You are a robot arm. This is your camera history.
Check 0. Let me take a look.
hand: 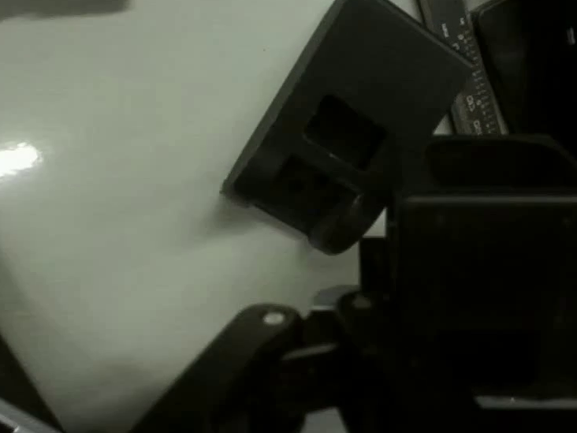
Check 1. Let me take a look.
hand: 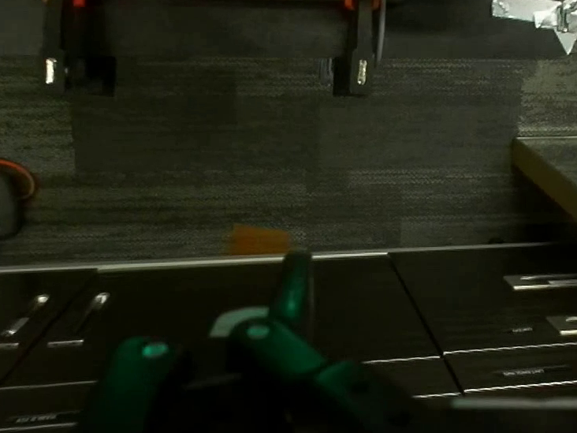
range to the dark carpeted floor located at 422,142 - 51.1in
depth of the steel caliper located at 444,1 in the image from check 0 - 7.9in
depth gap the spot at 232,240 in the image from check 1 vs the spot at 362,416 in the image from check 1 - 50.6in
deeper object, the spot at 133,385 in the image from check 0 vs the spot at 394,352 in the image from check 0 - the spot at 133,385 in the image from check 0
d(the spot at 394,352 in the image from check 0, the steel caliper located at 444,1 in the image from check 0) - 5.8in
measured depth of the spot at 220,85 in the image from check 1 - 50.0in
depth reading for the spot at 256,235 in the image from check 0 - 9.0in
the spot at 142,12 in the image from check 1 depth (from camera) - 18.6in
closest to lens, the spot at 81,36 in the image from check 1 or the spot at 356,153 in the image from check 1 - the spot at 81,36 in the image from check 1
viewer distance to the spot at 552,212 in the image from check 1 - 52.8in
